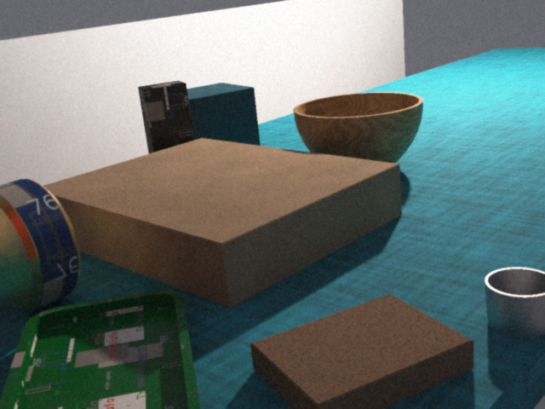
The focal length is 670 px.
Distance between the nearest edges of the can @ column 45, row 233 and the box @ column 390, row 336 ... 15cm
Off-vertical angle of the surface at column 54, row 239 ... 16 degrees
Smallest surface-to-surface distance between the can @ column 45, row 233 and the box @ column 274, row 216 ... 5cm
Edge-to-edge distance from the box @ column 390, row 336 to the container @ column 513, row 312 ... 3cm
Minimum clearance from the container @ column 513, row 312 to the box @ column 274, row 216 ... 13cm
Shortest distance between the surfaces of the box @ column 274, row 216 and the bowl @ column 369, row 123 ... 3cm
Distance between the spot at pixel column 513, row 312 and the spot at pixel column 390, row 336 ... 7cm
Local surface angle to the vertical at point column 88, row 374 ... 90 degrees
